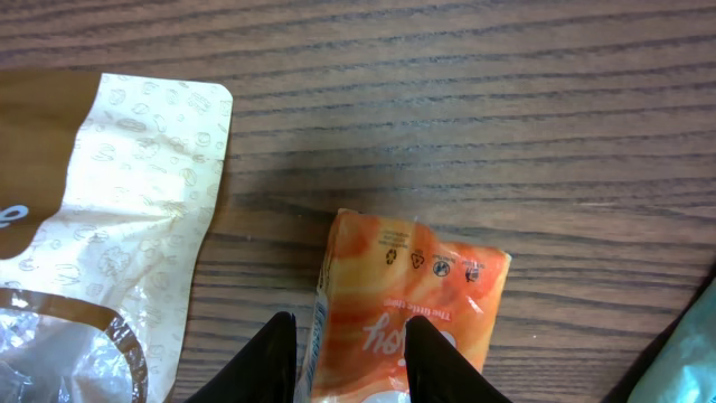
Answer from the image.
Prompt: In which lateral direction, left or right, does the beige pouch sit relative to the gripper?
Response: left

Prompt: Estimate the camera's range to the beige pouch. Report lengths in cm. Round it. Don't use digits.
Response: eleven centimetres

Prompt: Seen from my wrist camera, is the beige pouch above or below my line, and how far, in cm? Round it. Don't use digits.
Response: four centimetres up

